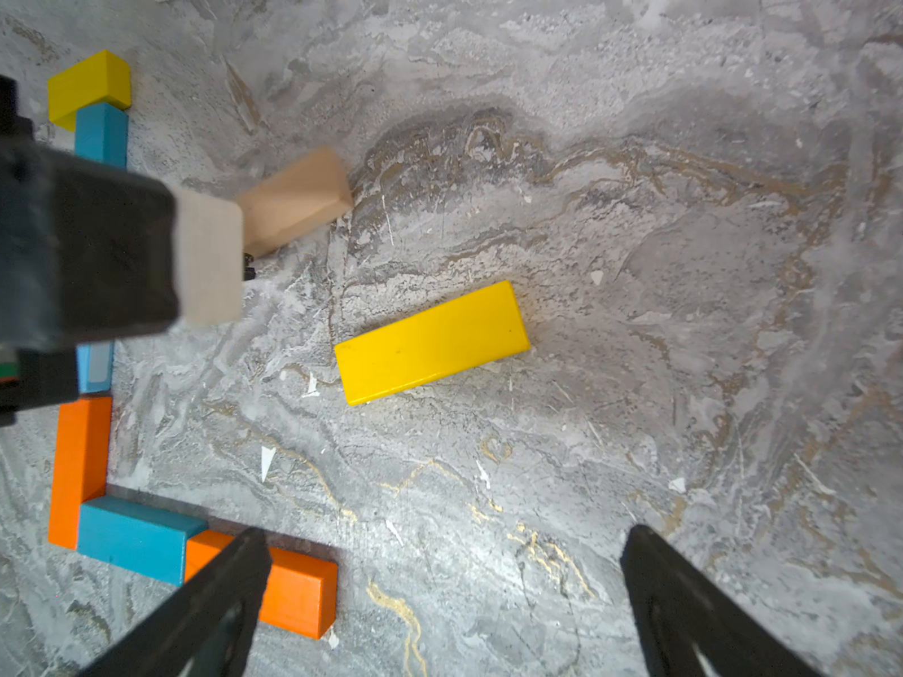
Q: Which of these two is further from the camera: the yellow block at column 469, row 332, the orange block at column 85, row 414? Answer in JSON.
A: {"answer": "orange block"}
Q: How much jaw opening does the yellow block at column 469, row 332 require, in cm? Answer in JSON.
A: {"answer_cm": 3.0}
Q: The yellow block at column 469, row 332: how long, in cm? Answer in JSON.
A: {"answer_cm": 9.1}
